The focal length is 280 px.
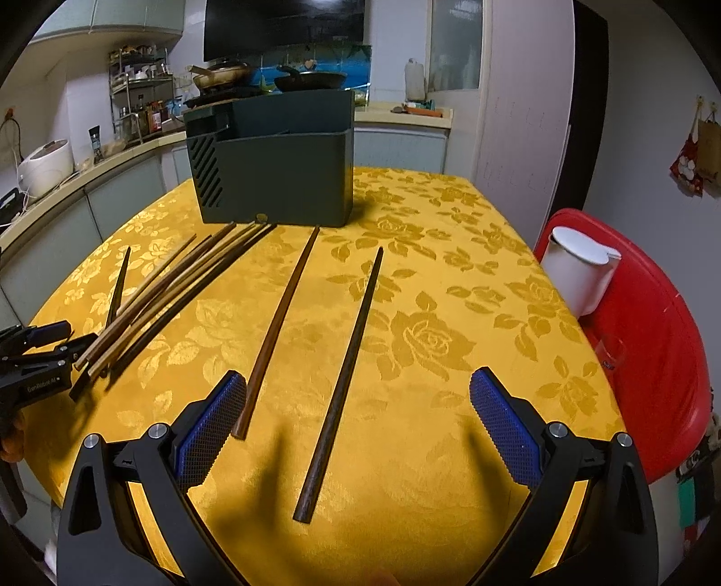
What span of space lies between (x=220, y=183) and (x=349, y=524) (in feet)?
1.191

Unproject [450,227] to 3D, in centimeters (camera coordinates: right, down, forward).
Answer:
(11.9, -8.8, 33.6)

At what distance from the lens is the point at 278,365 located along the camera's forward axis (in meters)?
0.172

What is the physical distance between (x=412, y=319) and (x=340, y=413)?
9.3 cm

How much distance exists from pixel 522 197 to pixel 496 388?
86.6 centimetres

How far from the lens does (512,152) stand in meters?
0.640

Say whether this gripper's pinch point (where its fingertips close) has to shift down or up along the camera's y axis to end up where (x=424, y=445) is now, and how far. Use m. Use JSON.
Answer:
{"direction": "down", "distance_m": 0.045}

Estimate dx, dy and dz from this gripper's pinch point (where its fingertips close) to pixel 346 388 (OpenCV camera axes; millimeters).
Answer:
(-8, 19, 32)

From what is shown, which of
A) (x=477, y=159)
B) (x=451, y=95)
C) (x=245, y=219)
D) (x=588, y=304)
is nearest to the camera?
(x=245, y=219)

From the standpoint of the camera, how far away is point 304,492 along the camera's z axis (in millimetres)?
109

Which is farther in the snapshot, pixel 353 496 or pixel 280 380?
pixel 280 380

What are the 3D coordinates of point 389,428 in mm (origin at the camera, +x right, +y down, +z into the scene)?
(17, 74, 142)

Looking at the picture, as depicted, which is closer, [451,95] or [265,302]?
[265,302]

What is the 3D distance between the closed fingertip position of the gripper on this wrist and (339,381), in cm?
4.1

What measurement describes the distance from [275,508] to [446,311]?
0.185 meters

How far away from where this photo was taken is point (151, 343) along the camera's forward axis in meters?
0.176

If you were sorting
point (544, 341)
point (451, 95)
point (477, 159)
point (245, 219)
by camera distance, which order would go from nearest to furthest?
point (544, 341) < point (245, 219) < point (477, 159) < point (451, 95)

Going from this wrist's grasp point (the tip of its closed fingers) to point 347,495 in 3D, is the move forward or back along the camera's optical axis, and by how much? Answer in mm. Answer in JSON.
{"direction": "back", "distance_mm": 18}

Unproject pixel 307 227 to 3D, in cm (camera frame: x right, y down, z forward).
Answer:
(-6.1, -8.2, 32.3)

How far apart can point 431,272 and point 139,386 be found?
0.268 meters

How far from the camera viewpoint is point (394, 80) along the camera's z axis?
3.731ft

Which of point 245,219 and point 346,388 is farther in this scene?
point 245,219

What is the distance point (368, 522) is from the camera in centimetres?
10.0

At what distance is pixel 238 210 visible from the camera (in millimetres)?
323

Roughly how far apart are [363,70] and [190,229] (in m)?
1.359

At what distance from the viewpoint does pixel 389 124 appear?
2.774 feet

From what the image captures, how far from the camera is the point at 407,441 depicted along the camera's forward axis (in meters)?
0.135
